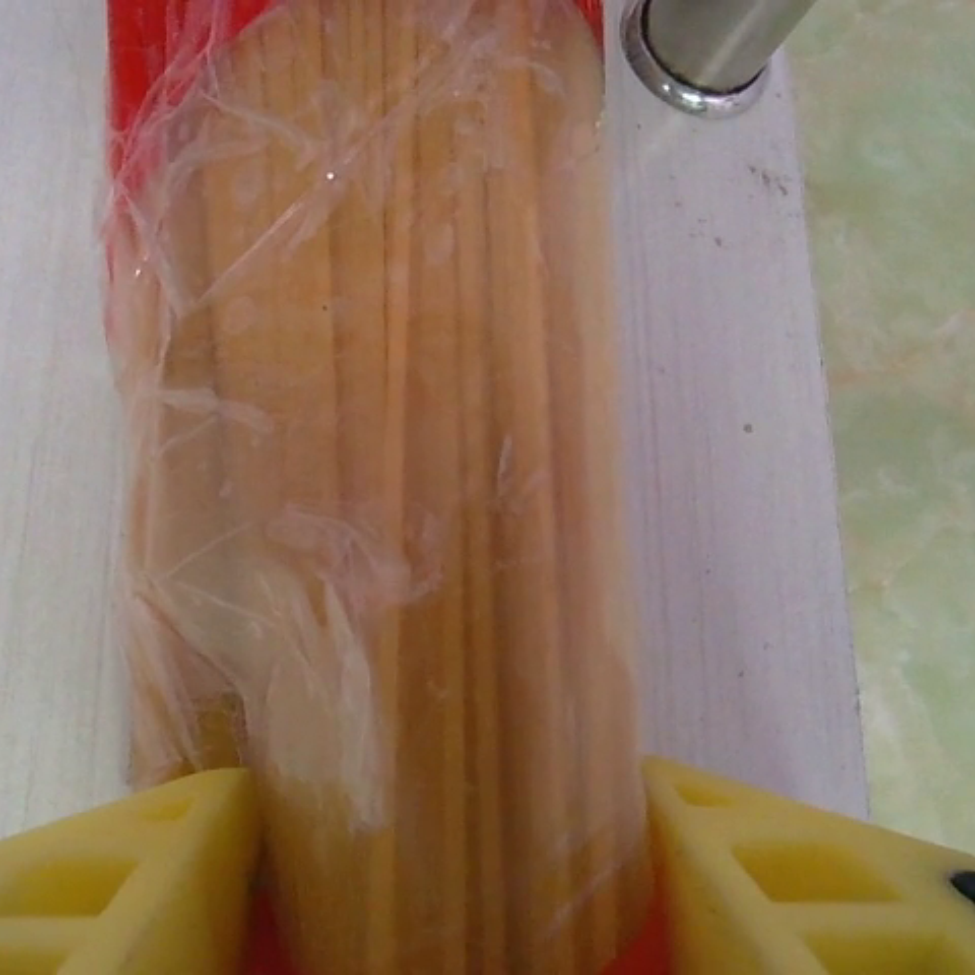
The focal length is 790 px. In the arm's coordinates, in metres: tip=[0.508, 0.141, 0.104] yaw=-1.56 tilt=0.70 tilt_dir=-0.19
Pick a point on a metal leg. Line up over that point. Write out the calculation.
Metal leg: pixel (703, 45)
Spot straight below the gripper: (435, 798)
Offset right in the image ≈ 0.055 m
Offset up in the image ≈ 0.126 m
Image right, in the arm's axes = (cos(yaw), sin(yaw)) = (cos(-1.56), sin(-1.56)) = (0.011, -1.000)
Image up, in the arm's axes = (-sin(yaw), cos(yaw)) = (1.000, 0.011)
Move = offset right · image right + offset up · image up = 0.055 · (0.011, -1.000) + 0.126 · (1.000, 0.011) = (0.127, -0.054) m
Target = tip + move = (0.508, 0.141) + (0.127, -0.054) = (0.635, 0.087) m
Length of the move = √(0.127² + (-0.054)²) = 0.138 m
Lined up before the move (within 0.02 m)? 0.138 ≥ 0.02, so no
